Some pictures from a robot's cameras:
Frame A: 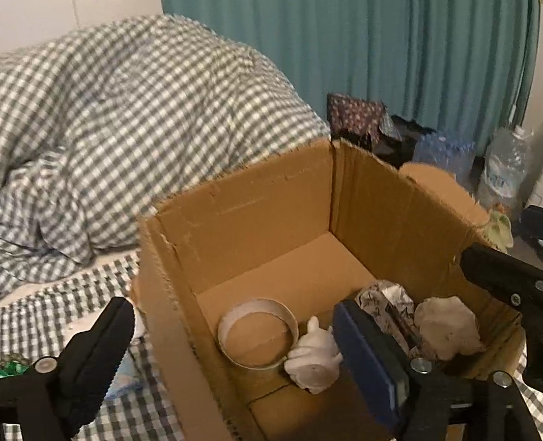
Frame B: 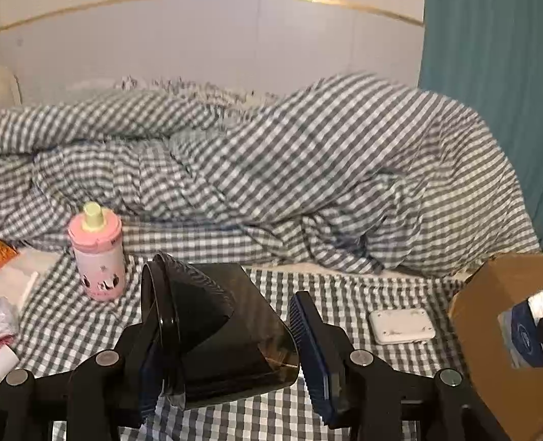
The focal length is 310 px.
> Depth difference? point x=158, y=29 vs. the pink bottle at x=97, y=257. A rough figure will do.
27 in
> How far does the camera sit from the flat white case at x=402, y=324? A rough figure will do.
17 in
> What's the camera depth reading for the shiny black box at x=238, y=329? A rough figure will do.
4 in
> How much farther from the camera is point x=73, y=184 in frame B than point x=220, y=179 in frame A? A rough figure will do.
8 in
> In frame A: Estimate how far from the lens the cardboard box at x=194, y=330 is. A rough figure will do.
8 in
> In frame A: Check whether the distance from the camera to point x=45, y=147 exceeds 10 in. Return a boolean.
true
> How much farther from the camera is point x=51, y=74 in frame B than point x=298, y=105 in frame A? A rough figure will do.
22 in
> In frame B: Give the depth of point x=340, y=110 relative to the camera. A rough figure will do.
18 in
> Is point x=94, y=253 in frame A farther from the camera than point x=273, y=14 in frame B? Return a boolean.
false
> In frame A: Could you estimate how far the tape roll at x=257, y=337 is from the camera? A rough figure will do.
13 in
